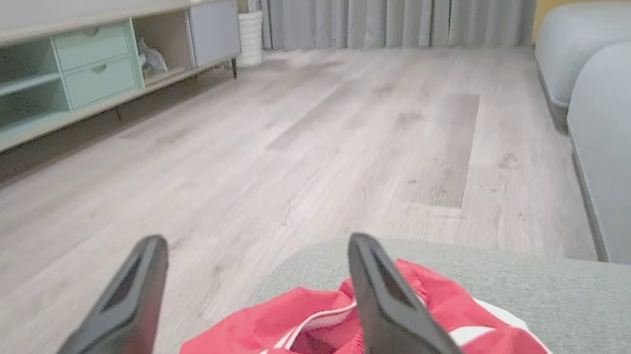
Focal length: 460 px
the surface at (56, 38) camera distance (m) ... 1.67
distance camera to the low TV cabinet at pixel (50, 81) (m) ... 1.73
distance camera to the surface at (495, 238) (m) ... 1.12
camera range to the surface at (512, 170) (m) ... 1.50
